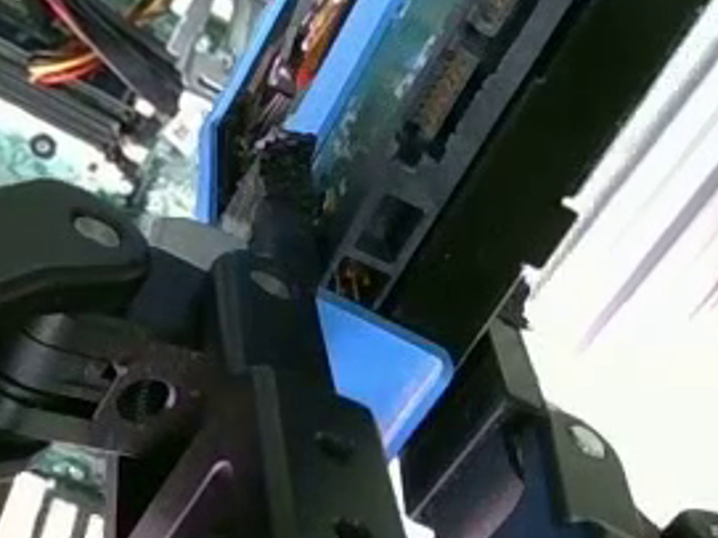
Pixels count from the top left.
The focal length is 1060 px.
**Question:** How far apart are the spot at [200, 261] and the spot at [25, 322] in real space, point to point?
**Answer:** approximately 2.8 cm

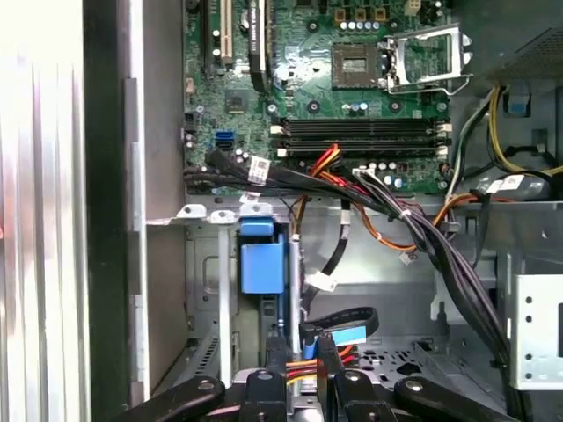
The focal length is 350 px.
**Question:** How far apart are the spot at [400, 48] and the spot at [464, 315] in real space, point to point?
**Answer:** approximately 23.0 cm

